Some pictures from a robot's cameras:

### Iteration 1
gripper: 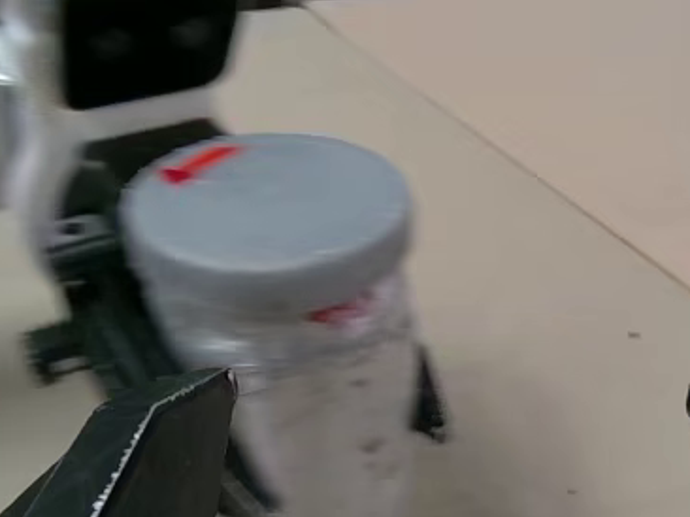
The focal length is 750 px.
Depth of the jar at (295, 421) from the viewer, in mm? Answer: 135 millimeters

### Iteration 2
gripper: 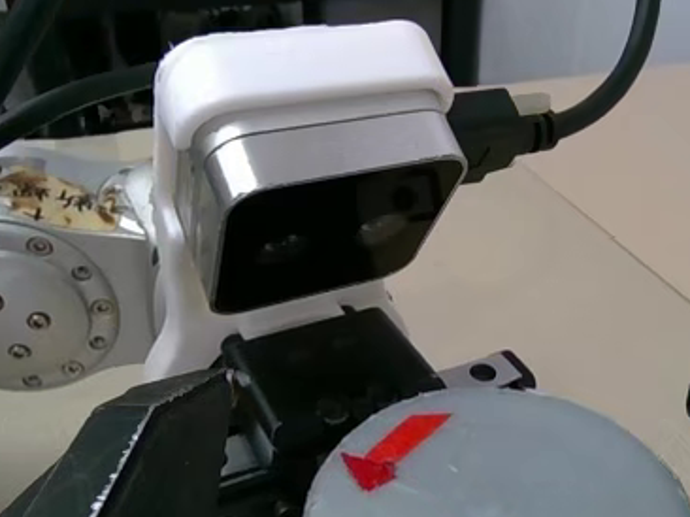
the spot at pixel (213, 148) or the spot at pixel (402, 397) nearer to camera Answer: the spot at pixel (213, 148)
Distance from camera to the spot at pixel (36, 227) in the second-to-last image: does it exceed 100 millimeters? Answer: yep
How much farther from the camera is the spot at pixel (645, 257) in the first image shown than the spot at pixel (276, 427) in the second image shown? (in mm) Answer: 226 millimeters
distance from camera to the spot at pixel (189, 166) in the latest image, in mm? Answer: 120 millimeters
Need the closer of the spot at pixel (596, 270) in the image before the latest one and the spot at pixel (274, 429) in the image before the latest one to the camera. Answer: the spot at pixel (274, 429) in the image before the latest one
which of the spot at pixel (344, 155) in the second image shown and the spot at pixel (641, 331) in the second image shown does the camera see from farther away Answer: the spot at pixel (641, 331) in the second image shown
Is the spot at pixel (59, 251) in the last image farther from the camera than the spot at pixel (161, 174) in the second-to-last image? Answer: yep
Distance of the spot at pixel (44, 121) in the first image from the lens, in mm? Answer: 177 millimeters
